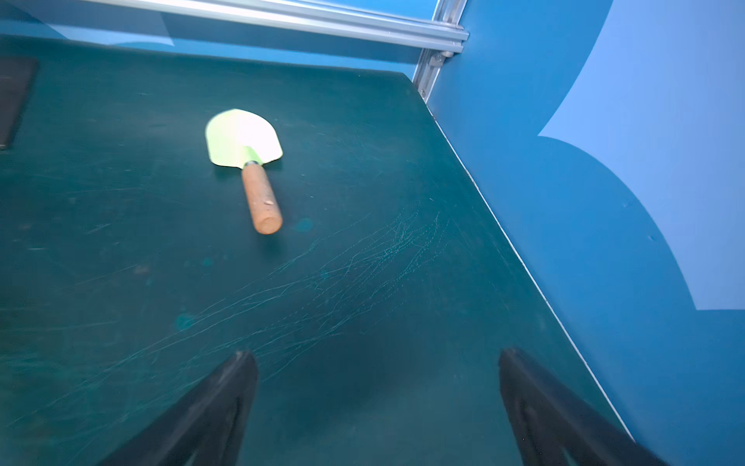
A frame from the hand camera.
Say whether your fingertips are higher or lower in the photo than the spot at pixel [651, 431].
The fingertips are higher in the photo.
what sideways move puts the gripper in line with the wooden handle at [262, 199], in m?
Something like 0.107 meters to the left.
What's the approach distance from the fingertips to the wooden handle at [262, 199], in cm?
Roughly 17.4 centimeters ahead of the tips.
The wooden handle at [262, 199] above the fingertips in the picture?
Yes.
